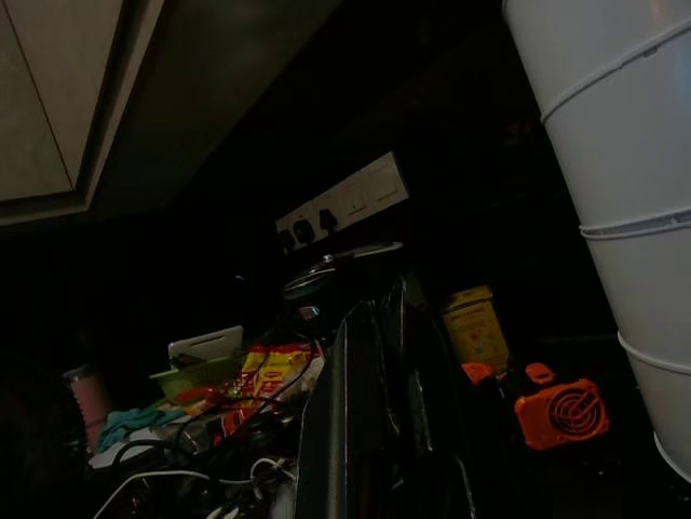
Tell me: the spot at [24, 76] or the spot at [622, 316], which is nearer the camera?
spot at [622, 316]
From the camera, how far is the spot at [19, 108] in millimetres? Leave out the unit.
927
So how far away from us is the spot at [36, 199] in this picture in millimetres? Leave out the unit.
934
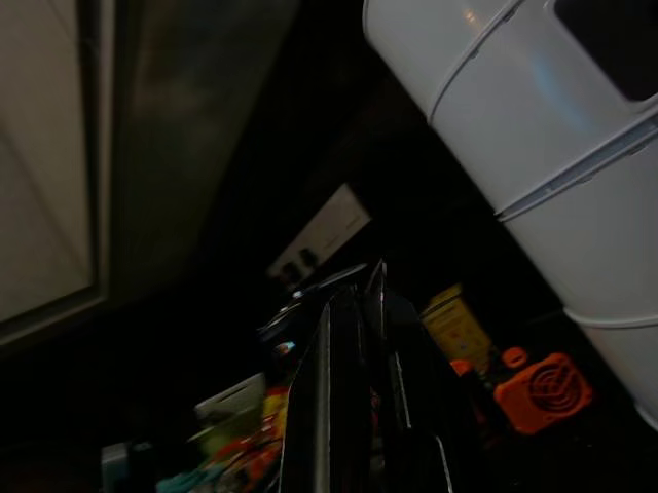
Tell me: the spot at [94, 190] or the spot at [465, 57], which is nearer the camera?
spot at [465, 57]
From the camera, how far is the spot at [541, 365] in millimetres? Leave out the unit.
405
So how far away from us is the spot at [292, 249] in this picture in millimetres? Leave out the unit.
901
